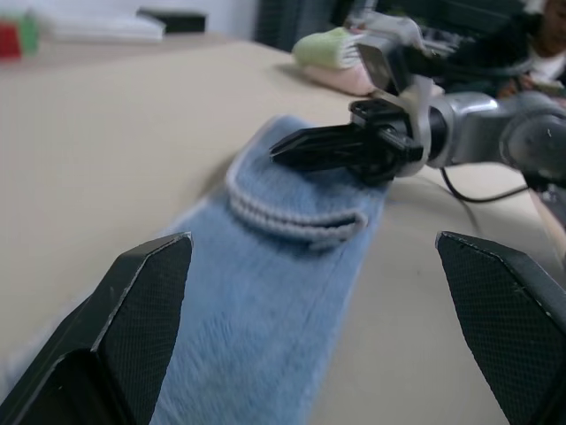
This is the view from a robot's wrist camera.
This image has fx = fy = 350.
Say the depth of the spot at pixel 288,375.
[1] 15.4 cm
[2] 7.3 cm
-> [1] 15.4 cm
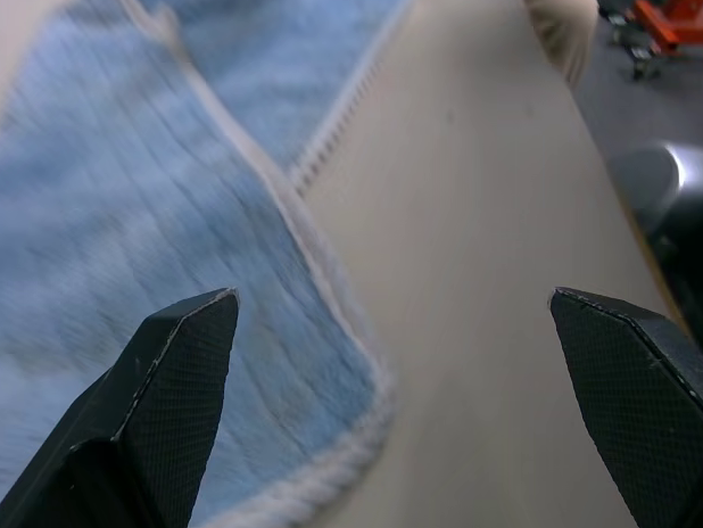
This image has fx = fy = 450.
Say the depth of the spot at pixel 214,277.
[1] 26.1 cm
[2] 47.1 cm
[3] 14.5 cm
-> [3] 14.5 cm
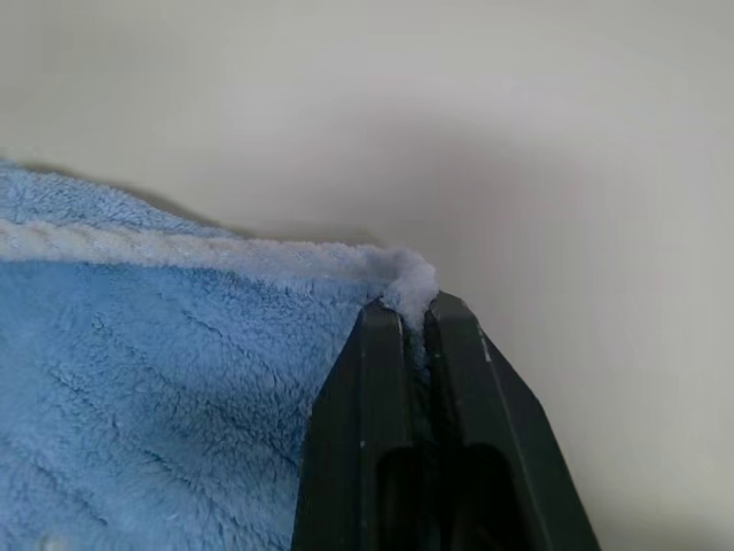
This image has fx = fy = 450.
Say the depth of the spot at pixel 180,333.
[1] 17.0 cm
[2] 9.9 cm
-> [2] 9.9 cm
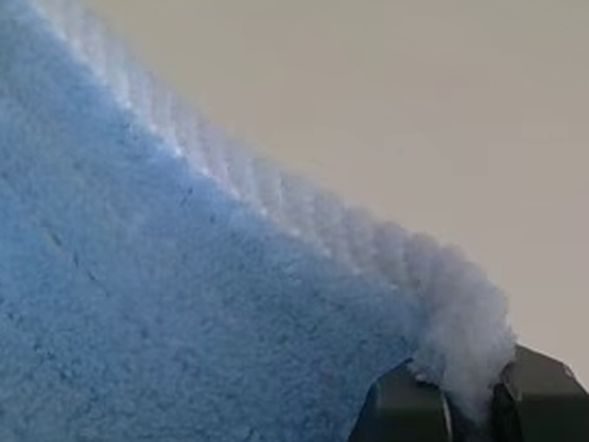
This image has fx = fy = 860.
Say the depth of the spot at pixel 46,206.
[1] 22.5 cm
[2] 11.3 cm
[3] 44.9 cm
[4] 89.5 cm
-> [2] 11.3 cm
